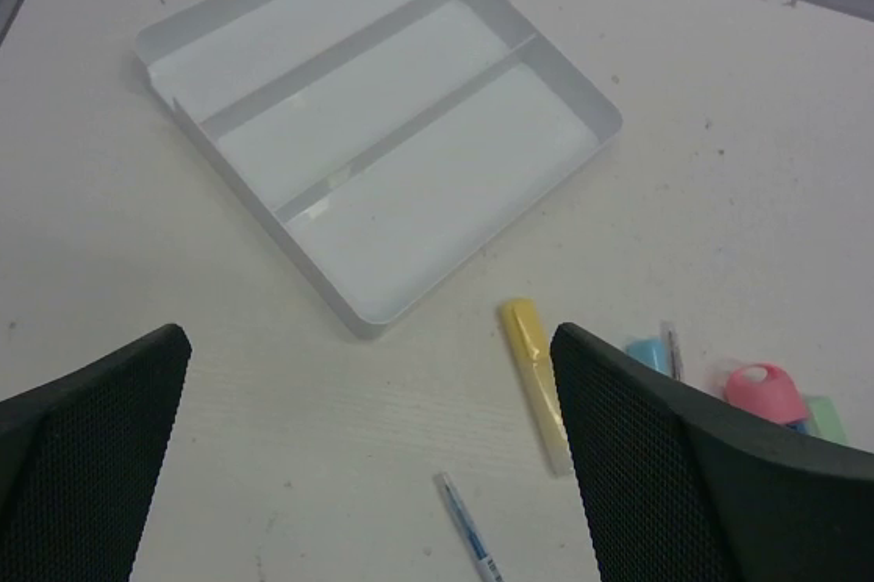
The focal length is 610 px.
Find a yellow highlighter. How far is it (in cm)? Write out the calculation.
Pixel: (522, 327)
Edge pixels: (515, 299), (571, 468)
Apparent size = sqrt((571 - 515)^2 + (468 - 299)^2) = 178 px
True size ≈ 11.5 cm
Depth = focal length * true size / apparent size = 610 * 11.5 / 178 = 39.4 cm
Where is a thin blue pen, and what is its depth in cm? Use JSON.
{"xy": [488, 570], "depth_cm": 36.0}
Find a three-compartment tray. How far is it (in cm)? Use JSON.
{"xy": [377, 104], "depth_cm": 46.2}
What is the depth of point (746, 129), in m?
0.527
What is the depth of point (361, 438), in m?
0.378
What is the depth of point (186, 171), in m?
0.419
